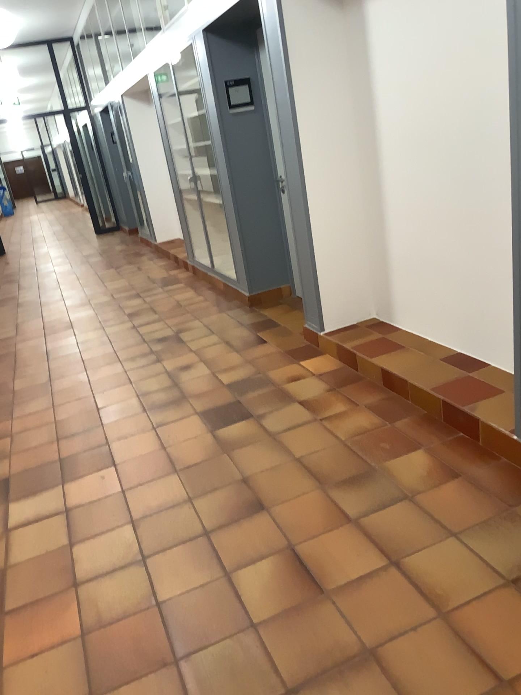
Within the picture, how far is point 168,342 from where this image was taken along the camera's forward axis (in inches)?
175

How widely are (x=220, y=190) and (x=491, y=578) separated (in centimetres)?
371

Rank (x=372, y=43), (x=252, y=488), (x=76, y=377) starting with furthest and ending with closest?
(x=76, y=377)
(x=372, y=43)
(x=252, y=488)

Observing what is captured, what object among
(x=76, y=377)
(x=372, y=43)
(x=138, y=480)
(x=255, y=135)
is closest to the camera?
(x=138, y=480)

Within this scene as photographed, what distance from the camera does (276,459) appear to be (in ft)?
8.62

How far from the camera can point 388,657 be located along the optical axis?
1.58 metres

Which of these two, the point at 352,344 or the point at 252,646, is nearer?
the point at 252,646

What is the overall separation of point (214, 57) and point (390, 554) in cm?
390

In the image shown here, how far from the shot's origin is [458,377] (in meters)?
2.80

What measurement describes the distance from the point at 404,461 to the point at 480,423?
352 millimetres

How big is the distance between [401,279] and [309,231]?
63cm

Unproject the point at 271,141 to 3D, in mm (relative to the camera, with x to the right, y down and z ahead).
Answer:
(97, -1588, 4609)

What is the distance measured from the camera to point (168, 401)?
341 centimetres

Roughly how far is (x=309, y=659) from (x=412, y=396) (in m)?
1.56

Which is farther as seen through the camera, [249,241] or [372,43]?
[249,241]

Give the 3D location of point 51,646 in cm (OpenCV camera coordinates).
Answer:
(-65, 96, 182)

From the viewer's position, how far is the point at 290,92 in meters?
3.26

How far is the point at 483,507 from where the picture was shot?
6.80ft

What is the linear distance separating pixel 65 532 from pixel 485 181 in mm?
2361

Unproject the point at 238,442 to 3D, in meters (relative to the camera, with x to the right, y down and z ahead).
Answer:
(-0.10, 0.50, 2.82)

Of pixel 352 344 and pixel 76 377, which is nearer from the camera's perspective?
pixel 352 344

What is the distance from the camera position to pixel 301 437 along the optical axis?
2.77 meters

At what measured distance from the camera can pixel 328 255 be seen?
144 inches
